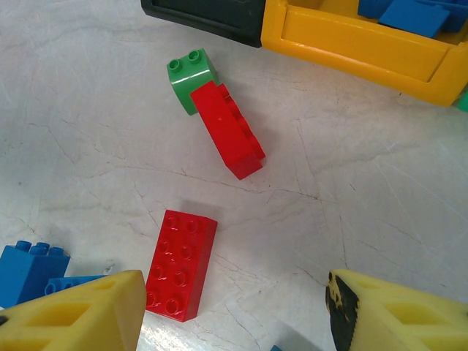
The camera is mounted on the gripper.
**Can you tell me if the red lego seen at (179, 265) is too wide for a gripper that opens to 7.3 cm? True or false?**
false

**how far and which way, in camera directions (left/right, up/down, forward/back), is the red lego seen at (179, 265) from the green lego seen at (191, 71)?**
left 0.3 cm, down 13.2 cm, back 3.2 cm

